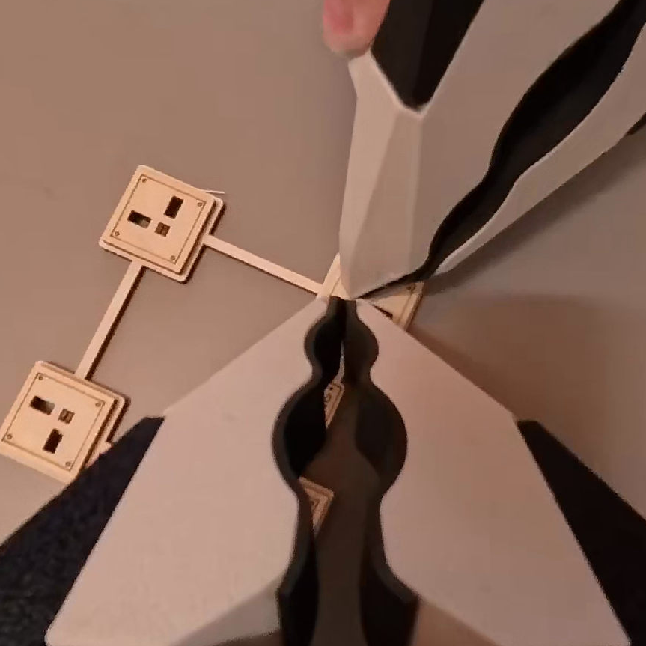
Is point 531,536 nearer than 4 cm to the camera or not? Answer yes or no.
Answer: No
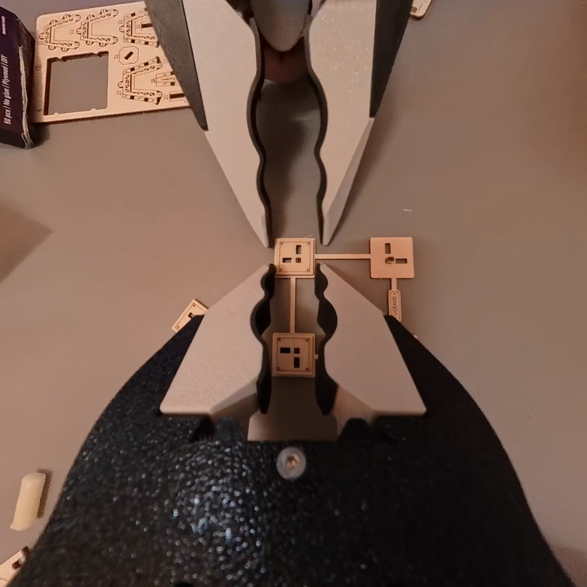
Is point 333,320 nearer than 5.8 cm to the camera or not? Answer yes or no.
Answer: No
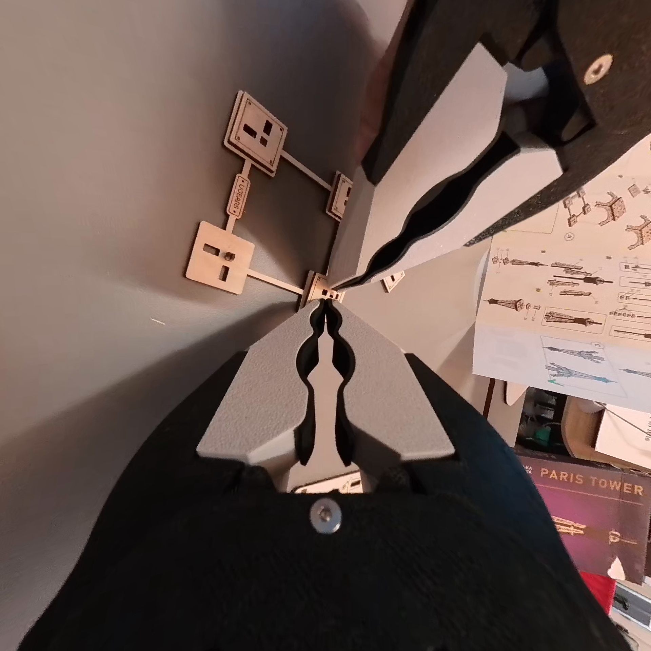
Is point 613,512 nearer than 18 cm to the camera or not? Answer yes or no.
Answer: No
